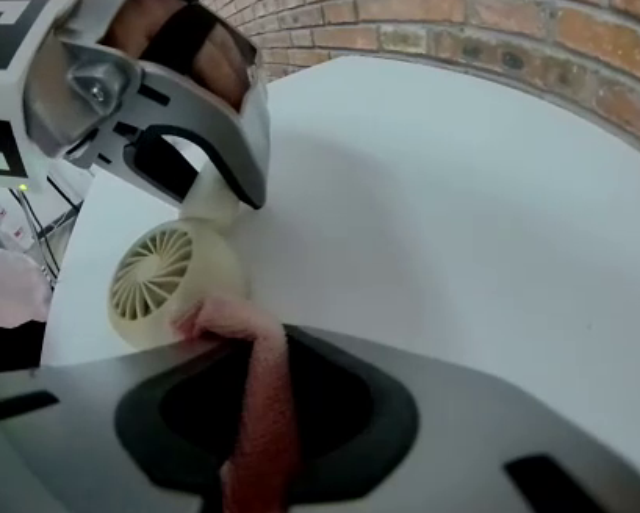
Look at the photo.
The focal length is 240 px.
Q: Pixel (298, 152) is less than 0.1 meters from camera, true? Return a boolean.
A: false
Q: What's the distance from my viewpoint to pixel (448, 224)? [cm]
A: ~14.5 centimeters
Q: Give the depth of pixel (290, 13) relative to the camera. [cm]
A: ~44.4 centimeters
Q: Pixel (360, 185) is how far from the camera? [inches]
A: ~6.9 inches
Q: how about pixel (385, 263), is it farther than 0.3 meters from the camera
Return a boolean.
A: false
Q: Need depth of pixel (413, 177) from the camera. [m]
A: ~0.172 meters
